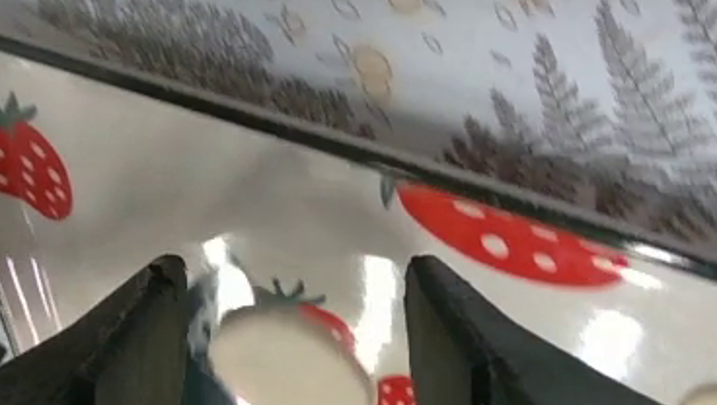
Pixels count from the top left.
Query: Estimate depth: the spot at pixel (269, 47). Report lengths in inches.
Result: 9.6 in.
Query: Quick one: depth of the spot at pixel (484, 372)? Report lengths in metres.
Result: 0.092 m.
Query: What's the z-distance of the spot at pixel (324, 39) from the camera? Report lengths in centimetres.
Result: 23.4 cm.
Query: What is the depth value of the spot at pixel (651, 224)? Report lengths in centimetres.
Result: 22.7 cm.
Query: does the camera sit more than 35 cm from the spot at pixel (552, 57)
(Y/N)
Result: N.
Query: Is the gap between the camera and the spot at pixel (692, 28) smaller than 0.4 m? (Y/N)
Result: Y.
